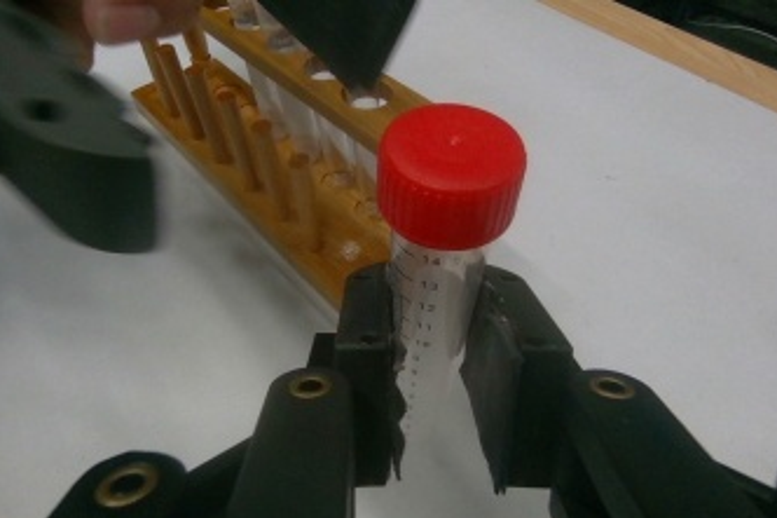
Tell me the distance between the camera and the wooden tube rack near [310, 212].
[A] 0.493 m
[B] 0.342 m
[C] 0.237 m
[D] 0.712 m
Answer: C
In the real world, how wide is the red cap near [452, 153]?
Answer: 0.015 m
